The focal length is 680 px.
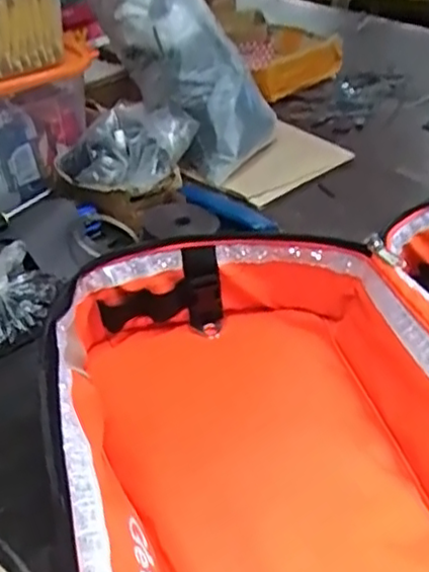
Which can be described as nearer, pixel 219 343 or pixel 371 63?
pixel 219 343

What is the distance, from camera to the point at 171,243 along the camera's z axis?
2.288ft

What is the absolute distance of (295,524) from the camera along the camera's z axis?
20.45 inches

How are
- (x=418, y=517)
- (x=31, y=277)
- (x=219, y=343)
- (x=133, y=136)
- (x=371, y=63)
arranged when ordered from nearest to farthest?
(x=418, y=517) < (x=219, y=343) < (x=31, y=277) < (x=133, y=136) < (x=371, y=63)

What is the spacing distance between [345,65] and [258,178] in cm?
52.2

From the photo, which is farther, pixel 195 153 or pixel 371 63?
pixel 371 63

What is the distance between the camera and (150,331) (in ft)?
2.411

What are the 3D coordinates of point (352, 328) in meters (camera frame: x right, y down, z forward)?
(0.148, 0.046, 0.725)

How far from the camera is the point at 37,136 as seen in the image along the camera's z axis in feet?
3.170

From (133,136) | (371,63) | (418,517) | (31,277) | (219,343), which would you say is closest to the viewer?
(418,517)

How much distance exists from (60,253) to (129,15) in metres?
0.377

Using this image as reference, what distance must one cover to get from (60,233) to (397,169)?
0.534 meters

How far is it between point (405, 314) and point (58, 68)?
0.584 metres

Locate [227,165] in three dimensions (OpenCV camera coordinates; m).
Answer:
(0.019, -0.176, 0.995)

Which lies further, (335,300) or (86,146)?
(86,146)

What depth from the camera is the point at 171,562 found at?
0.507m

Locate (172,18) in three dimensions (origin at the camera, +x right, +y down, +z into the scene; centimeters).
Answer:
(-5.8, -37.2, 95.3)

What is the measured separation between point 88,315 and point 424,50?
3.607ft

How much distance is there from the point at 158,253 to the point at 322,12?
1.205m

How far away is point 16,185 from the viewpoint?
0.956m

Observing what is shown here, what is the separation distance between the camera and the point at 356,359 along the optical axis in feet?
2.296

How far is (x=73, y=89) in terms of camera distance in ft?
3.270

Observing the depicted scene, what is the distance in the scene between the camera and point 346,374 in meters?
0.680
